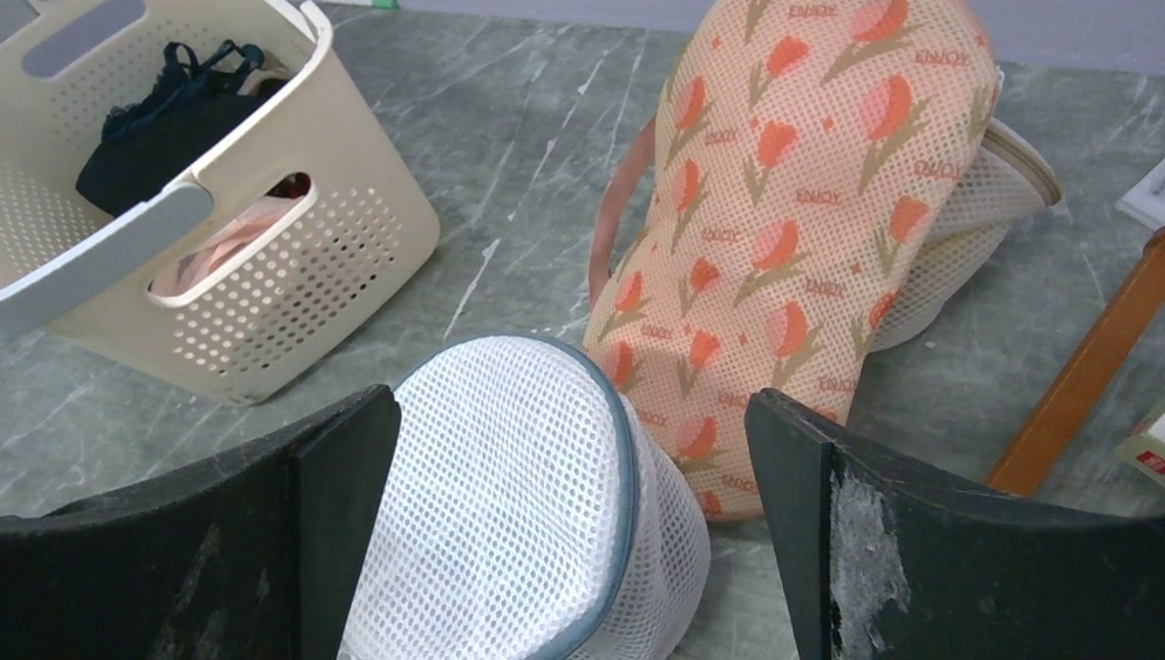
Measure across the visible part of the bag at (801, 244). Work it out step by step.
Real span ≈ 15.5 cm
Edges: (656, 172), (897, 291)
Span in pixels = sqrt((897 - 656)^2 + (291 - 172)^2) = 269 px
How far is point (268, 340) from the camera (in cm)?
43.0
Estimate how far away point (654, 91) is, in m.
0.552
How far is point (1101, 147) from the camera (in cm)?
42.8
